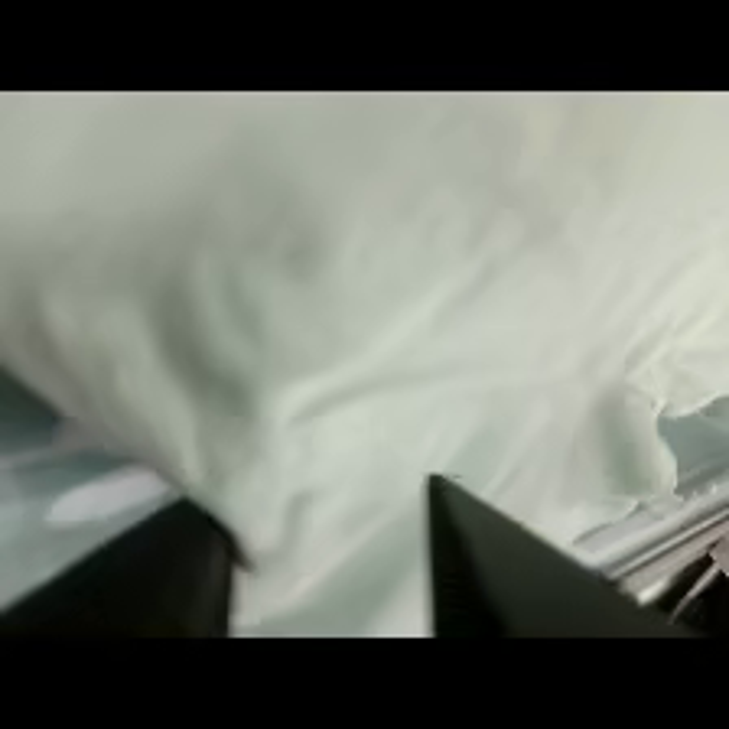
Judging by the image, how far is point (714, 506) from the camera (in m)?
0.446

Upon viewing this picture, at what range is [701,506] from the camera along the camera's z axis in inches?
17.01

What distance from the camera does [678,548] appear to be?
0.458 meters
